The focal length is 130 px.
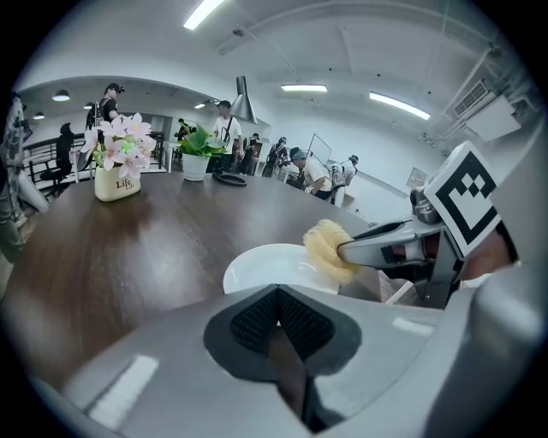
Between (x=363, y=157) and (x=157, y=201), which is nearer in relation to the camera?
(x=157, y=201)

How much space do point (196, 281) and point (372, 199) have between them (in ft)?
13.434

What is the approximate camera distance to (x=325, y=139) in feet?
10.880

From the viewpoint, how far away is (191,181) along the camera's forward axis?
40.9cm

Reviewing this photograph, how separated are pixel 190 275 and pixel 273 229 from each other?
0.624 ft

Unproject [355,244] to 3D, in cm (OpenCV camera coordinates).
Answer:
(9.7, 2.9, 14.0)

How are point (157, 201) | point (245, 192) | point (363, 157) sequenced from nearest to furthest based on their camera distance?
point (157, 201), point (245, 192), point (363, 157)

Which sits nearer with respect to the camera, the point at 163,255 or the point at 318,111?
the point at 163,255

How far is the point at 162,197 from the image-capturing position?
25.8cm

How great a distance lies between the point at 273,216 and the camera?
356mm

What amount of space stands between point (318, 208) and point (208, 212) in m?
0.493

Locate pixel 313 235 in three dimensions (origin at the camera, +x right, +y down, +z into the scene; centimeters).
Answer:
(5.2, 2.1, 17.1)

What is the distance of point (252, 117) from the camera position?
1.425 ft

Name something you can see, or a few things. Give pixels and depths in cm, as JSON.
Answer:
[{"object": "scrubber", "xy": [327, 251], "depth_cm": 16.0}]

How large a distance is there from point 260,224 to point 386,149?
4.183m

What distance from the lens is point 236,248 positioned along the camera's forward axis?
0.649 feet

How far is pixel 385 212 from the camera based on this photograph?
2926mm

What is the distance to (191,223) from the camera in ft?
0.698
